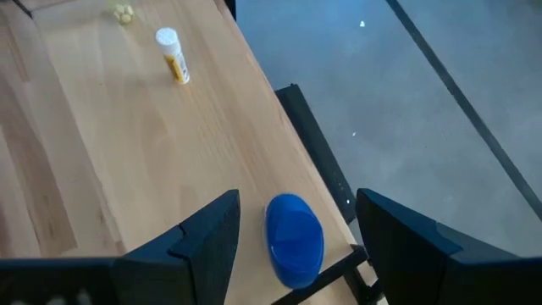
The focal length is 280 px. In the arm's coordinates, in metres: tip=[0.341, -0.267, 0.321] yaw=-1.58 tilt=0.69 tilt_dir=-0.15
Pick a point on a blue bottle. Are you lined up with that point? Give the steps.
Blue bottle: at (295, 239)
Going straight down, the gripper lands at: (274, 219)
Offset right in the image ~ 0.013 m
Offset up in the image ~ -0.013 m
Image right, in the arm's axes = (cos(yaw), sin(yaw)) = (cos(-1.58), sin(-1.58)) = (-0.009, -1.000)
Image up, in the arm's axes = (-sin(yaw), cos(yaw)) = (1.000, -0.009)
Move = offset right * image right + offset up * image up = 0.013 * (-0.009, -1.000) + (-0.013) * (1.000, -0.009) = (-0.013, -0.013) m
Target = tip + move = (0.341, -0.267) + (-0.013, -0.013) = (0.328, -0.280) m
Length of the move = sqrt((-0.013)**2 + (-0.013)**2) = 0.018 m
Lined up (within 0.02 m)? 0.018 < 0.02, so yes
